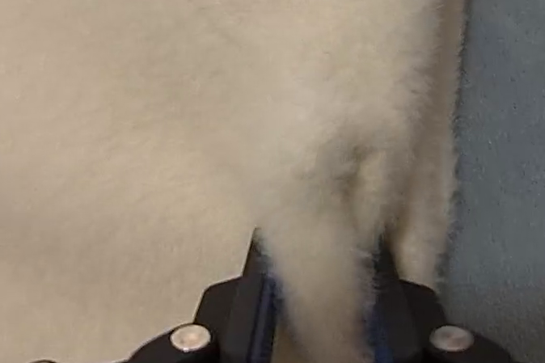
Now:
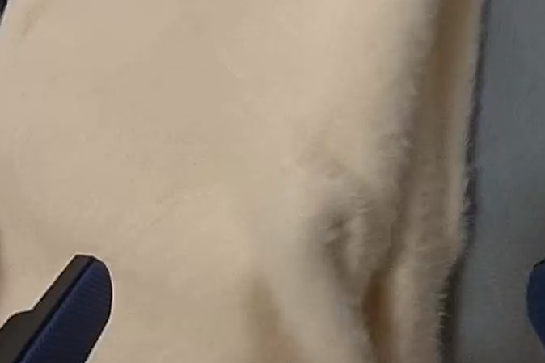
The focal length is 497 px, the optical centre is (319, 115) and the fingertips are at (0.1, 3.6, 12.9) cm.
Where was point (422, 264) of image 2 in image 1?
[428, 231]
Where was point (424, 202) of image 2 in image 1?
[431, 158]
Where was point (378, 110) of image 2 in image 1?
[402, 38]
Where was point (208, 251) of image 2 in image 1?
[155, 206]
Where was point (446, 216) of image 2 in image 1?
[440, 188]
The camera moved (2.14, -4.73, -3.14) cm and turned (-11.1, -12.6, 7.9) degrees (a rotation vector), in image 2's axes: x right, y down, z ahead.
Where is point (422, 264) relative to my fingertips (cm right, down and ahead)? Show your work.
Same point in image 1: (428, 231)
Lens distortion: small
Without the rotation = (428, 231) rotated by (11.1, 12.6, -7.9) degrees = (556, 113)
Parallax in y = 113 - 264 = -151 px
Pixels from centre = 113 - 115 = -2 px
Depth = (focal length * move down - pixels from centre * move ahead) / parallax = (497 * (-4.73) - (-2) * (-3.14)) / (-151) = (-2350.81 - 6.28) / (-151) = -2357.09 / (-151) = 15.6 cm
Right of the camera: about 3.4 cm
Down from the camera: about 4.9 cm
Offset = (right, down, depth) - fingertips = (3.4, 4.9, 15.6) - (0.1, 3.6, 12.9) = (3.3, 1.3, 2.7) cm
Would the fingertips close on that exact spot? no
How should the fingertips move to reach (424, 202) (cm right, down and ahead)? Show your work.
Same point in image 1: (431, 158)
Lens distortion: small
Without the rotation = (431, 158) rotated by (11.1, 12.6, -7.9) degrees = (553, 36)
Parallax in y = 36 - 202 = -166 px
Pixels from centre = 36 - 115 = -79 px
Depth = (focal length * move down - pixels from centre * move ahead) / parallax = (497 * (-4.73) - (-79) * (-3.14)) / (-166) = (-2350.81 - 248.06) / (-166) = -2598.87 / (-166) = 15.7 cm
Right of the camera = (x - centre x) * depth / focal length = (424 - 319) * 15.7 / 497 = 3.3 cm
Down from the camera = (y - centre y) * depth / focal length = (202 - 115) * 15.7 / 497 = 2.7 cm
Offset = (right, down, depth) - fingertips = (3.3, 2.7, 15.7) - (0.1, 3.6, 12.9) = (3.2, -0.9, 2.8) cm
Would the fingertips close on that exact spot? no
